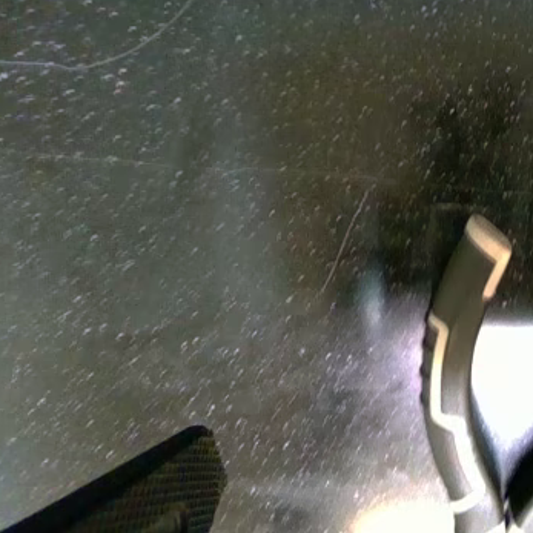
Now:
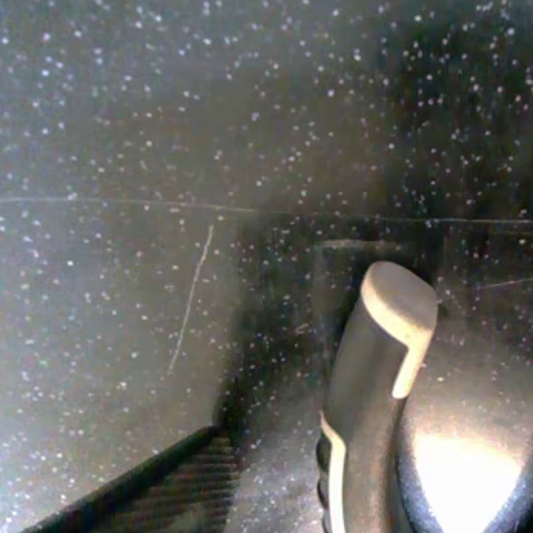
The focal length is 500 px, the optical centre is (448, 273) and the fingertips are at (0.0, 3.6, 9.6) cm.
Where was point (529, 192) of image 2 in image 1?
out of view
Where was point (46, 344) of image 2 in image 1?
[246, 267]
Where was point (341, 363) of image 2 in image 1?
[450, 275]
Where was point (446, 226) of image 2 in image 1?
[516, 196]
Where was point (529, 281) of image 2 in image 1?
out of view
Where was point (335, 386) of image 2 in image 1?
[443, 292]
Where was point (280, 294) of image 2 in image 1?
[404, 238]
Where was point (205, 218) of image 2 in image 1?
[363, 185]
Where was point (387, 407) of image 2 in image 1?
[479, 305]
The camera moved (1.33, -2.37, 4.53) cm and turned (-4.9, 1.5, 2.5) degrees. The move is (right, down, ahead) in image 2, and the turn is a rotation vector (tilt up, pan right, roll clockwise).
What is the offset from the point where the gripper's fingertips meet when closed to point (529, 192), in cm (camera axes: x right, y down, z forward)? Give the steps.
In image 1: out of view, so can't triangulate
Depth: about 7.9 cm
Right of the camera = (x - centre x) * depth / focal length = (529 - 448) * 7.9 / 500 = 1.3 cm
Down from the camera = (y - centre y) * depth / focal length = (192 - 273) * 7.9 / 500 = -1.3 cm
From the fingertips = (right, down, depth) - fingertips = (1.3, -1.3, 7.9) - (0.0, 3.6, 9.6) = (1.3, -4.9, -1.7) cm
Would closing now pinch that exact spot? no
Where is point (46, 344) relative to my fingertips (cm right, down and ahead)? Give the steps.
In image 1: (246, 267)
Lens distortion: small
Without the rotation = (246, 267) rotated by (4.9, -1.5, -2.5) degrees = (229, 233)
Disparity in x = 229 - 46 = 183 px
Pixels from centre = 229 - 448 = -219 px
Depth = (focal length * move right - pixels from centre * move ahead) / disparity = (500 * 1.33 - (-219) * 4.53) / 183 = (665 - (-992.07)) / 183 = 1657.07 / 183 = 9.1 cm
Right of the camera = (x - centre x) * depth / focal length = (46 - 448) * 9.1 / 500 = -7.3 cm
Down from the camera = (y - centre y) * depth / focal length = (344 - 273) * 9.1 / 500 = 1.3 cm
From the fingertips = (right, down, depth) - fingertips = (-7.3, 1.3, 9.1) - (0.0, 3.6, 9.6) = (-7.3, -2.3, -0.5) cm
Would closing now pinch that exact spot? no
